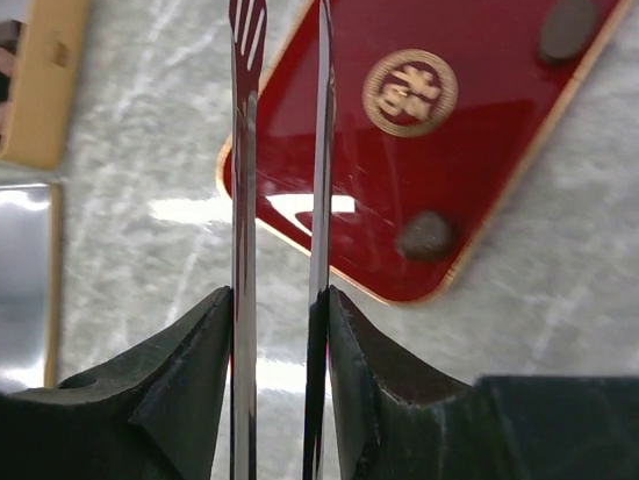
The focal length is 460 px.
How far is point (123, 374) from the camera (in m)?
0.080
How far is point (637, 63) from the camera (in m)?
0.251
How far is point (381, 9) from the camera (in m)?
0.297
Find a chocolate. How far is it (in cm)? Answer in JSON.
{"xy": [571, 22], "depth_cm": 24.5}
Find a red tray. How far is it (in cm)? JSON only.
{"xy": [465, 22], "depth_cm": 28.0}
